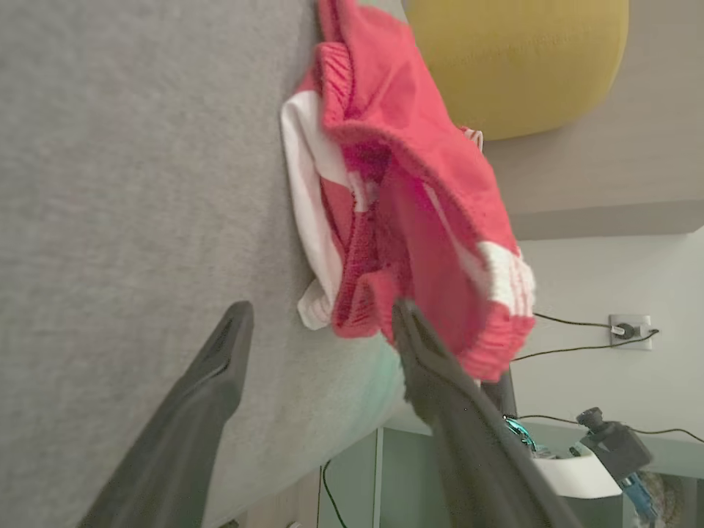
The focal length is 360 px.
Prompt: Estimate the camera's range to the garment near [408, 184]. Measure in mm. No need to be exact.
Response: 159 millimeters

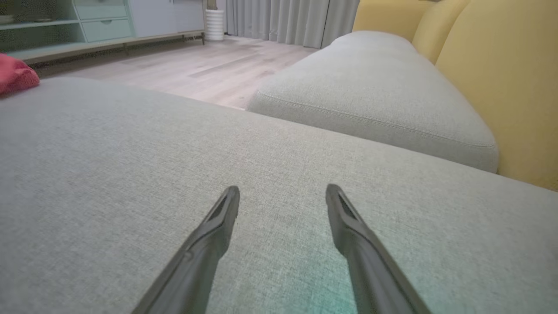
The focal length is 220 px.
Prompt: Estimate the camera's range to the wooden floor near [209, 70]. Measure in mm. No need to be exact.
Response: 1826 millimeters

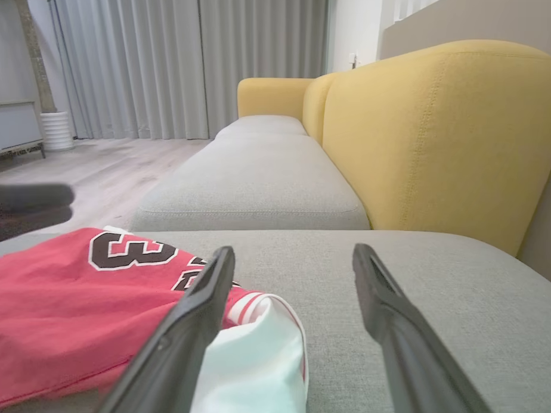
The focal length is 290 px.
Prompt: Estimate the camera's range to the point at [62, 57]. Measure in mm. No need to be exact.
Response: 3473 millimeters

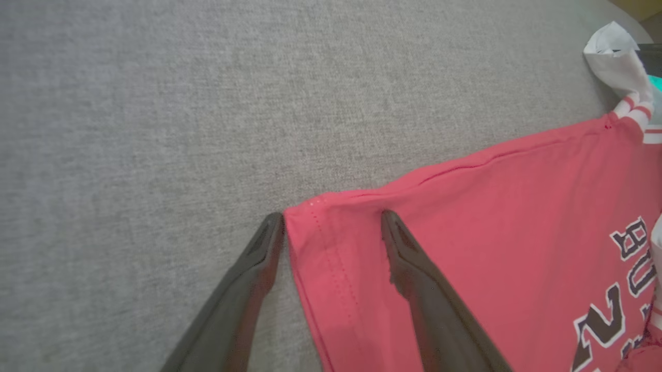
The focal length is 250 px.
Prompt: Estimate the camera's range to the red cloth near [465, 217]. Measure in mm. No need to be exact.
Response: 126 millimeters

